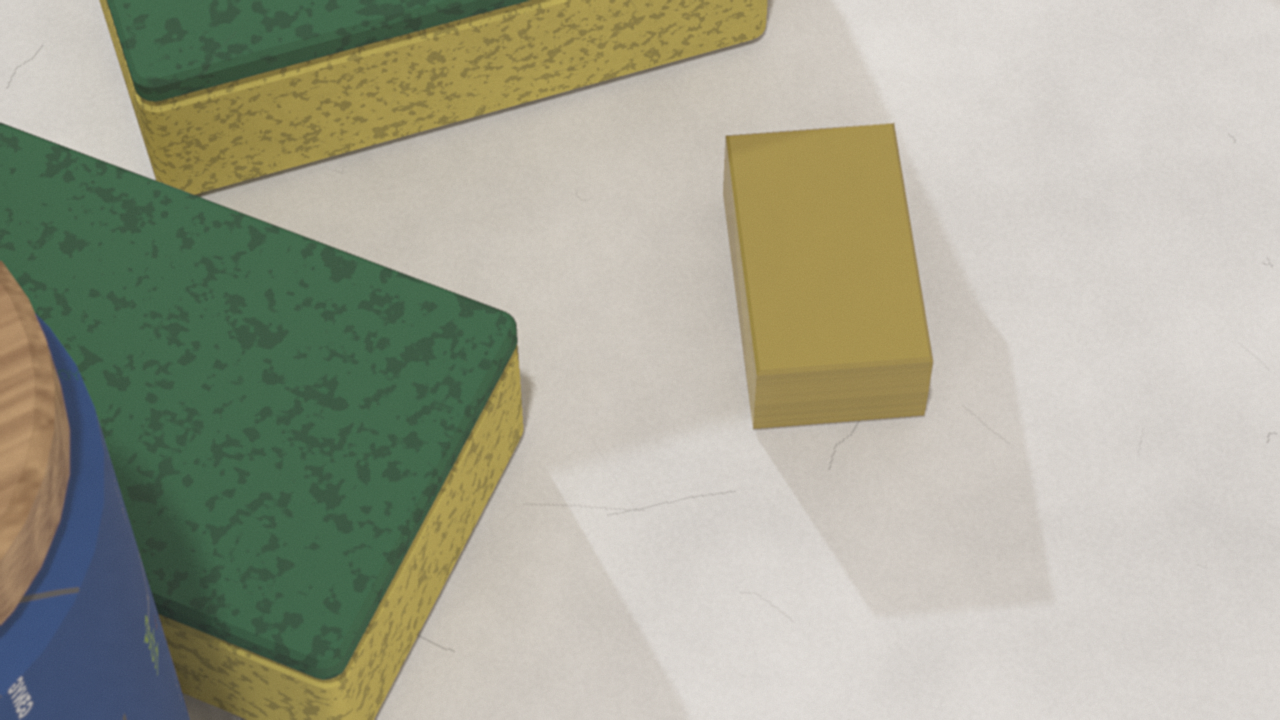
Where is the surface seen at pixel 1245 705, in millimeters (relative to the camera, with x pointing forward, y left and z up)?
(487, -97, -55)

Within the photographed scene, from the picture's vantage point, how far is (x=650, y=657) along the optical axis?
19.34 inches

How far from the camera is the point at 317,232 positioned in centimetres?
53.3

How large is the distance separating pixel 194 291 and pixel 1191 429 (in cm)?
16.8

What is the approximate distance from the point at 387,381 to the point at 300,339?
16mm

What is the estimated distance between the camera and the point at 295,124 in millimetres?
527

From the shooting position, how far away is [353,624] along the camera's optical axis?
0.455 metres

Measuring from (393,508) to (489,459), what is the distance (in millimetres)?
33

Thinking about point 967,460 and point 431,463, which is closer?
point 431,463

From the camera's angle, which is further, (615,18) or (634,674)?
(615,18)

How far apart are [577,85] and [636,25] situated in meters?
0.017

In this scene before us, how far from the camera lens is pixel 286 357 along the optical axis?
47.9 centimetres

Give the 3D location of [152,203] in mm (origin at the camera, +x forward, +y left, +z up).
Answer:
(493, 79, 25)

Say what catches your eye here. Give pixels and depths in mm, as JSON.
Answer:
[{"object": "block", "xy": [826, 276], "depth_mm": 506}]

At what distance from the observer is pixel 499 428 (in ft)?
1.619

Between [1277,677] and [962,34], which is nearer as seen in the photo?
[1277,677]

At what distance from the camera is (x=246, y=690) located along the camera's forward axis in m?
0.472

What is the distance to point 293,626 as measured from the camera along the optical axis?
1.491ft
